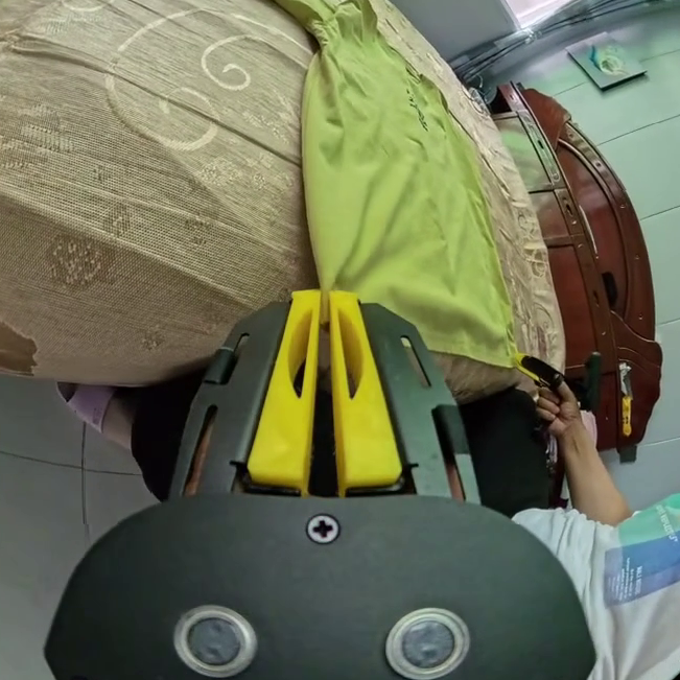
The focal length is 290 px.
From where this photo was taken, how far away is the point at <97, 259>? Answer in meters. It's about 0.16 m away.
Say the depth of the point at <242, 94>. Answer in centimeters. 26 cm from the camera.
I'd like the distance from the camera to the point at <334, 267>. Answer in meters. It's roughly 0.31 m from the lens.
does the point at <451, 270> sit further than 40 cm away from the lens Yes.
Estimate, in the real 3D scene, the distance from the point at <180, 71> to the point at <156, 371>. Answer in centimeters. Roughly 33 cm.
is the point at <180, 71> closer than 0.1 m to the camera No.
